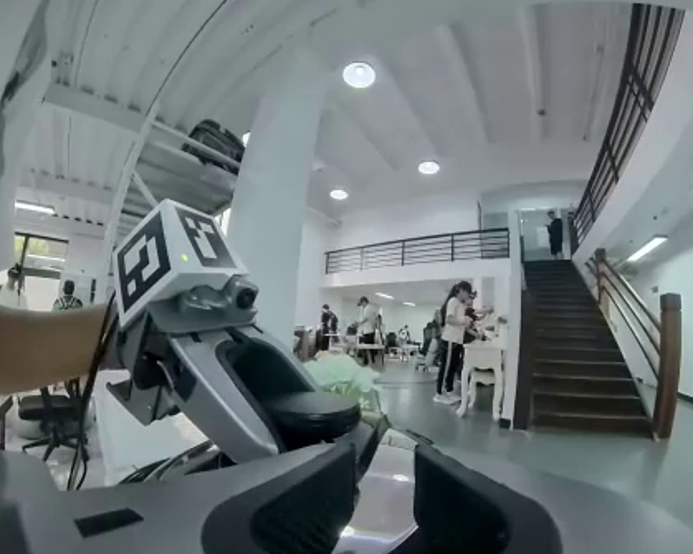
From the viewpoint of this photo, point 250,148 is 115 cm away.
The distance between the lens and point 445,139 is 636 cm.
Comparing point 263,131 and point 498,108, the smaller distance from the camera belongs to point 263,131.
The camera depth at point 333,210 is 900 cm.
Point 515,316 is at a depth of 195 cm.
The distance between the lens and point 275,247 is 106 cm.
Going straight from point 445,139 to point 263,131 covers 682 cm.
